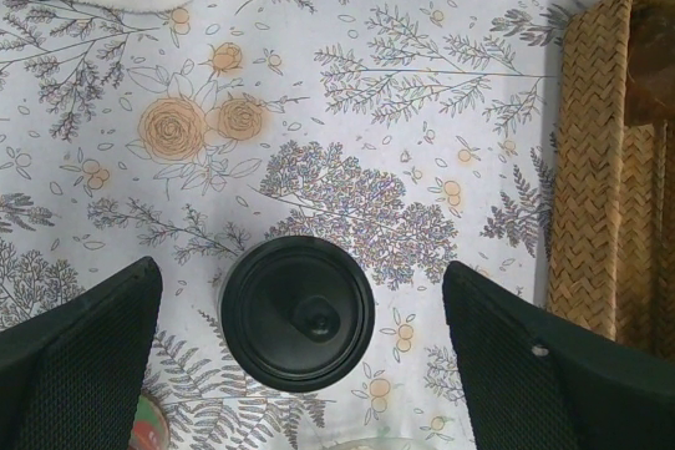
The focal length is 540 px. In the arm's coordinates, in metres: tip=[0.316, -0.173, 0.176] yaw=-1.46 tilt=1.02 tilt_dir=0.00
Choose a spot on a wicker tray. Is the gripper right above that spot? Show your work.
Wicker tray: at (648, 231)
Going straight down, the gripper lands at: (276, 272)
Gap right in the picture ≈ 0.270 m
Gap up in the picture ≈ 0.031 m
Picture right, in the arm's axes = (cos(yaw), sin(yaw)) = (cos(-1.46), sin(-1.46)) = (0.111, -0.994)
Picture up, in the arm's axes = (-sin(yaw), cos(yaw)) = (0.994, 0.111)
Move = gap right × picture right + gap up × picture up = 0.270 × (0.111, -0.994) + 0.031 × (0.994, 0.111) = (0.061, -0.265) m
Goal = tip + move = (0.316, -0.173) + (0.061, -0.265) = (0.377, -0.438) m
Distance to move = √(0.061² + (-0.265)²) = 0.272 m
Lined up (within 0.02 m)? 0.272 ≥ 0.02, so no
